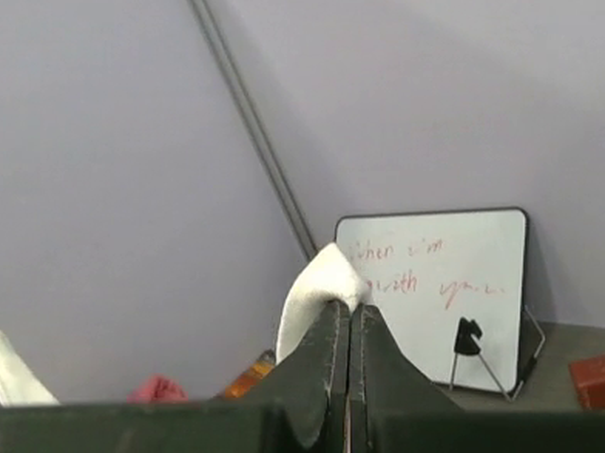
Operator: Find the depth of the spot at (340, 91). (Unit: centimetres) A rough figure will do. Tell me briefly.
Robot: Approximately 104 centimetres.
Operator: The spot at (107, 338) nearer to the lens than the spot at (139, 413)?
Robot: No
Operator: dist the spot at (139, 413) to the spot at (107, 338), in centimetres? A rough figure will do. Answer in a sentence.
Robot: It's about 103 centimetres.
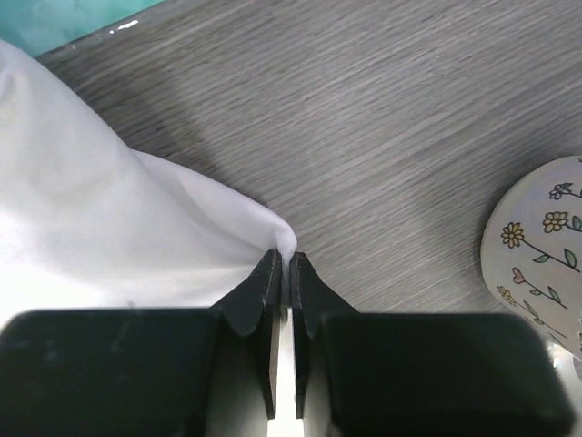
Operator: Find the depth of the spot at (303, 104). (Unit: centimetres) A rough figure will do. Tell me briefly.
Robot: Approximately 14 centimetres.
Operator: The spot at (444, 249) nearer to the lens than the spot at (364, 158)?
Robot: No
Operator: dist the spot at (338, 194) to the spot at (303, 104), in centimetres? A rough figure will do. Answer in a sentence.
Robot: It's about 4 centimetres.
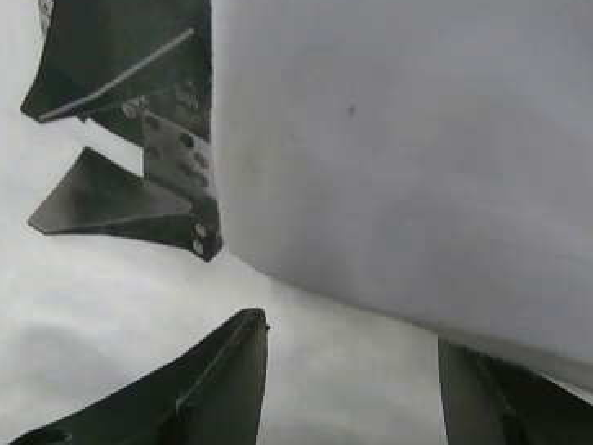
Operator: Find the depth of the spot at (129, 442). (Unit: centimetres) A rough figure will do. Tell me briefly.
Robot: Approximately 7 centimetres.
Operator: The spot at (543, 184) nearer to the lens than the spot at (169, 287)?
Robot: Yes
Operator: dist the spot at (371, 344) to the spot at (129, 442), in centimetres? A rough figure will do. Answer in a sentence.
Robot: It's about 9 centimetres.
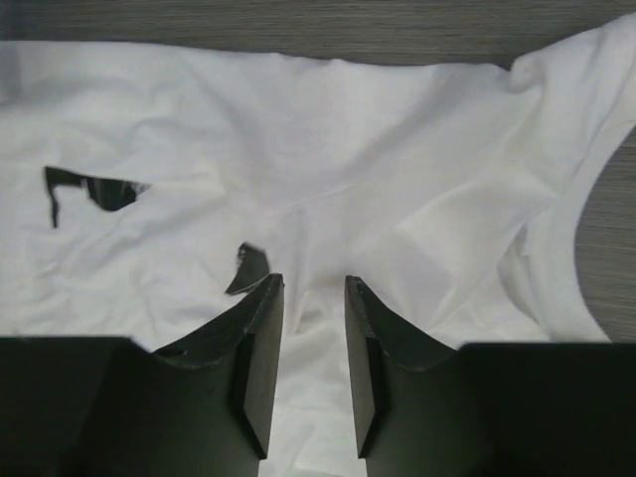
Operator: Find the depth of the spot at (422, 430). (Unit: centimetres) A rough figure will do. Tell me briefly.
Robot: Approximately 5 centimetres.
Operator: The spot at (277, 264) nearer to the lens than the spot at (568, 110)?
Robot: No
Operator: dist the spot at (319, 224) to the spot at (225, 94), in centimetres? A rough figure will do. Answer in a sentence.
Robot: It's about 12 centimetres.
